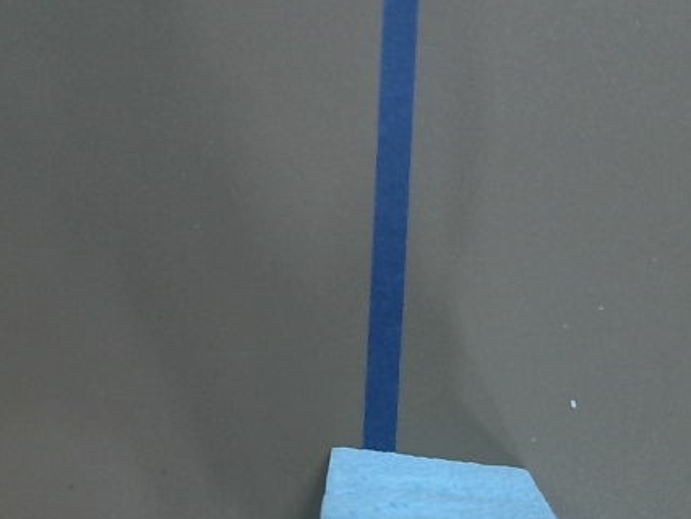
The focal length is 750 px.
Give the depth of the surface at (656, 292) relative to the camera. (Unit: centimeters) 22.0 cm
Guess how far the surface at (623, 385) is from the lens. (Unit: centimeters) 22.1 cm
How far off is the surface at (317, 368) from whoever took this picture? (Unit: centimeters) 22.5 cm
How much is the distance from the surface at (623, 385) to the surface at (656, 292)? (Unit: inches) 1.1 in
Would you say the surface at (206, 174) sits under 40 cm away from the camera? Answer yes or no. Yes
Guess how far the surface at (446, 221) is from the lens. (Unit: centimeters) 22.2 cm
